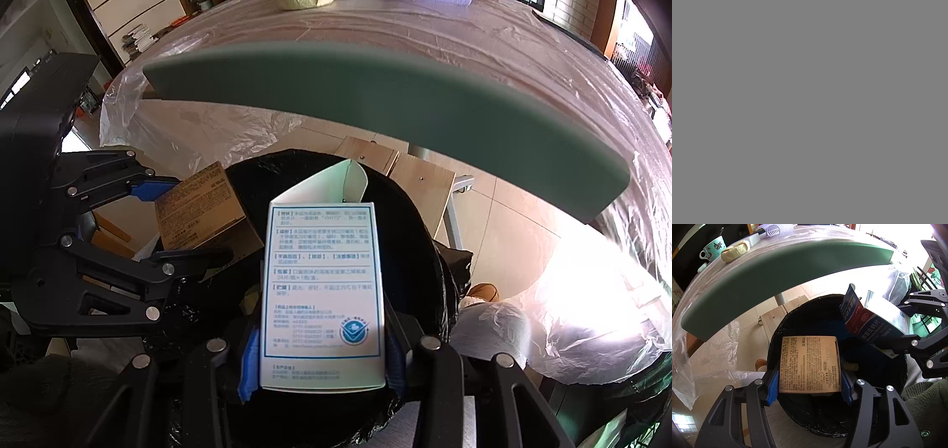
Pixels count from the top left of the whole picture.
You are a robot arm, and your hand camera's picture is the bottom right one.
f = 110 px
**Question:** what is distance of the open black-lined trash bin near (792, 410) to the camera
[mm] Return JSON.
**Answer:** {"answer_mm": 119}

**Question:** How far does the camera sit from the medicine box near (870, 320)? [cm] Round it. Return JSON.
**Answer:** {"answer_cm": 9}

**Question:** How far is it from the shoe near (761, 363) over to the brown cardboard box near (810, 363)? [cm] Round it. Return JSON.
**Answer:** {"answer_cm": 66}

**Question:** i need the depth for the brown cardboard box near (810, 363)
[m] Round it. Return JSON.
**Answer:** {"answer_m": 0.09}

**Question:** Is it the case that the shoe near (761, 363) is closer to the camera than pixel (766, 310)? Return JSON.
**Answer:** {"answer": true}

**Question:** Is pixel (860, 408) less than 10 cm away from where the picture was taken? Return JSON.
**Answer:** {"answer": true}

